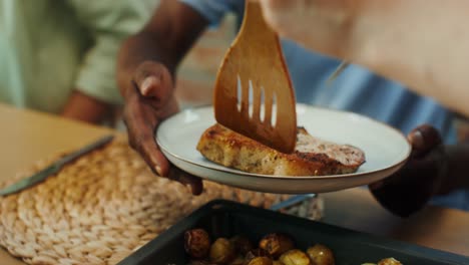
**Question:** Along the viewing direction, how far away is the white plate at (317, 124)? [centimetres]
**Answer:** Roughly 97.8 centimetres

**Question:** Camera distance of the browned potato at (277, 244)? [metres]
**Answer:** Roughly 0.821 metres

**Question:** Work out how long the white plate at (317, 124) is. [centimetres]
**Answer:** Roughly 25.9 centimetres

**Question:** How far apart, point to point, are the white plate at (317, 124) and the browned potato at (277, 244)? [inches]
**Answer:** Roughly 7.8 inches

